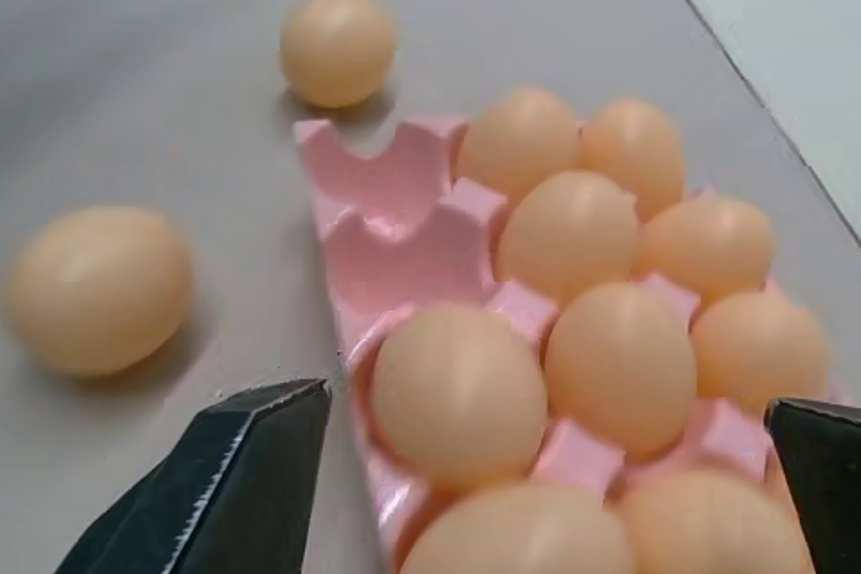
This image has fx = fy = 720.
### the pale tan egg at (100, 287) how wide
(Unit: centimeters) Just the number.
4.6

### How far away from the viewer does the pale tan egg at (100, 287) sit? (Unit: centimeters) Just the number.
16.8

